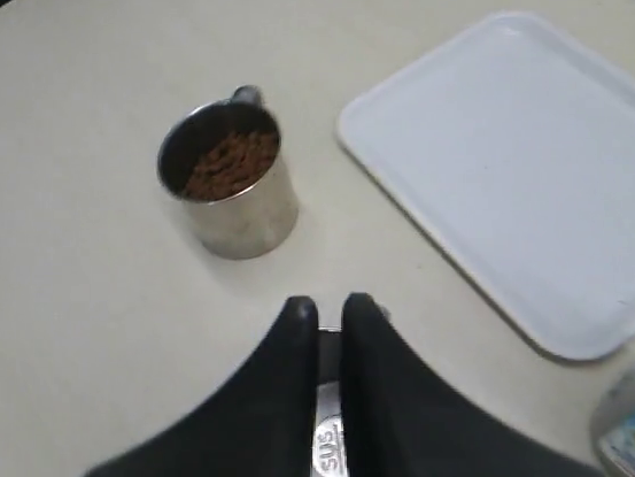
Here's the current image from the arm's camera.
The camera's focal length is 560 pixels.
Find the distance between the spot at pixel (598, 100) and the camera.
0.446 meters.

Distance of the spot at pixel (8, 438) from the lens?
0.376 meters.

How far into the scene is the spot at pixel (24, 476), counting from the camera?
0.362 meters.

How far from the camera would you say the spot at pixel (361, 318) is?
0.103 meters.

